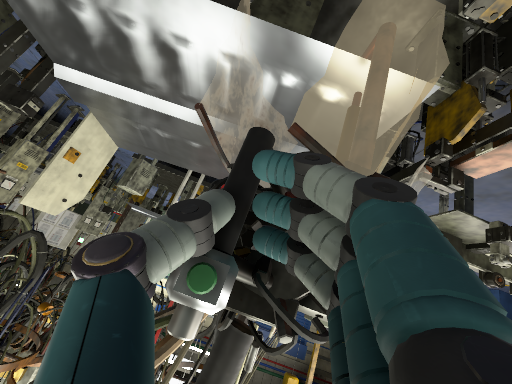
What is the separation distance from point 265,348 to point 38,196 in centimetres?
157.1

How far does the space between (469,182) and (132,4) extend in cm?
169.0

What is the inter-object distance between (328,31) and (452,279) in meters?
1.115

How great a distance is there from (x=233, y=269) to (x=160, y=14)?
0.586 metres

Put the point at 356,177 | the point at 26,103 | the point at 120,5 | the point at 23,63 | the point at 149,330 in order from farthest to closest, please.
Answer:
1. the point at 23,63
2. the point at 26,103
3. the point at 120,5
4. the point at 356,177
5. the point at 149,330

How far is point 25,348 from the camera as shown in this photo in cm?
203.7

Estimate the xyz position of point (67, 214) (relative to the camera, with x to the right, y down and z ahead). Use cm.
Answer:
(-352.6, 42.1, 431.3)

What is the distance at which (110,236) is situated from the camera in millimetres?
128

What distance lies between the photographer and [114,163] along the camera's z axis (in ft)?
15.627

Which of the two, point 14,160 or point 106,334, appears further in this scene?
point 14,160

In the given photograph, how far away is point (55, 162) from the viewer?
1.309 metres

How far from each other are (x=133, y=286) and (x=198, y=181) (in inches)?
118.33

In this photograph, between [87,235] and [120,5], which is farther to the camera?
[87,235]

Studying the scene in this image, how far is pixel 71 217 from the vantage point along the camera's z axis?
4355 millimetres

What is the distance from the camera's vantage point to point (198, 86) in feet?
2.215

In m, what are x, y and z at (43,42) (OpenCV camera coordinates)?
(-0.625, -0.440, 0.679)

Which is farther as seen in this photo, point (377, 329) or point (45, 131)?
point (45, 131)

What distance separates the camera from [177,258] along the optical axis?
5.59 inches

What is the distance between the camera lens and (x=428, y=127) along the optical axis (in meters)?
0.751

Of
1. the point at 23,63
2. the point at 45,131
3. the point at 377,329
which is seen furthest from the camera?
the point at 45,131

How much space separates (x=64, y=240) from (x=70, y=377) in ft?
18.171

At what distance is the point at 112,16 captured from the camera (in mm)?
539

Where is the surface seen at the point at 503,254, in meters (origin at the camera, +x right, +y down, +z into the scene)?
(0.886, 0.224, 0.825)
